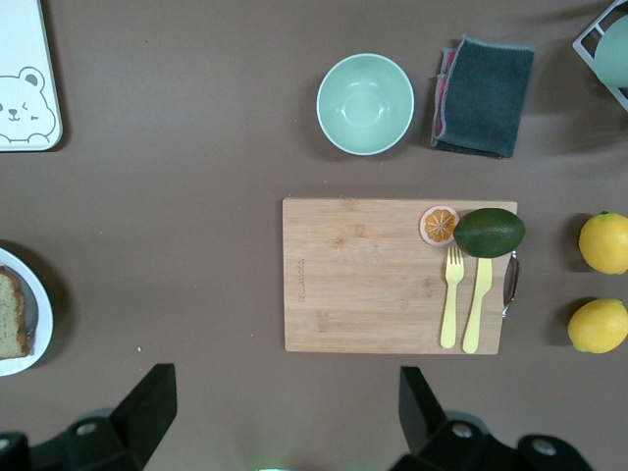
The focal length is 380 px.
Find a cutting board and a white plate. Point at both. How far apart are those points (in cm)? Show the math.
Cutting board: pixel (365, 285), depth ≈ 56.4 cm
White plate: pixel (37, 308), depth ≈ 58.3 cm
Difference in the image plane ≈ 50.6 cm
Depth difference = 58.3 − 56.4 = 1.9 cm
Straight-line distance = √(difference in the image plane² + depth difference²) = √(50.6² + 1.9²) = 50.6 cm
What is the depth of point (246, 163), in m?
0.542
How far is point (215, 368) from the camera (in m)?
0.618
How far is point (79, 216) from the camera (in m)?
0.568
